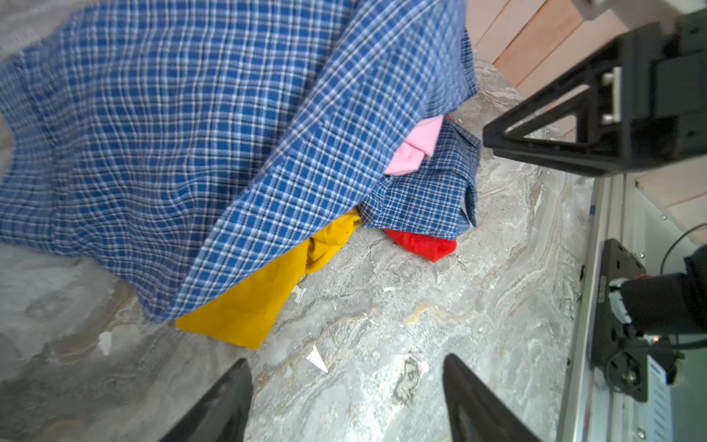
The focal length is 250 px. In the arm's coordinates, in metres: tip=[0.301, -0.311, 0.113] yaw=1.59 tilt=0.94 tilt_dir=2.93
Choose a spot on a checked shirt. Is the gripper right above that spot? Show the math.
Checked shirt: pixel (152, 114)
Spot straight below the gripper: (303, 361)
Error right in the image: about -0.089 m
Error up in the image: about 0.097 m
Image right, in the arm's axes = (cos(yaw), sin(yaw)) = (cos(1.59), sin(1.59)) = (-0.019, 1.000)
Image up, in the arm's axes = (-sin(yaw), cos(yaw)) = (-1.000, -0.019)
Move = error right * image right + error up * image up = -0.089 * (-0.019, 1.000) + 0.097 * (-1.000, -0.019) = (-0.095, -0.091) m
New position = tip + move = (0.301, -0.311) + (-0.095, -0.091) = (0.206, -0.402) m
Length of the move = sqrt((-0.095)^2 + (-0.091)^2) = 0.132 m
Lined up (within 0.02 m)? 0.132 >= 0.02, so no
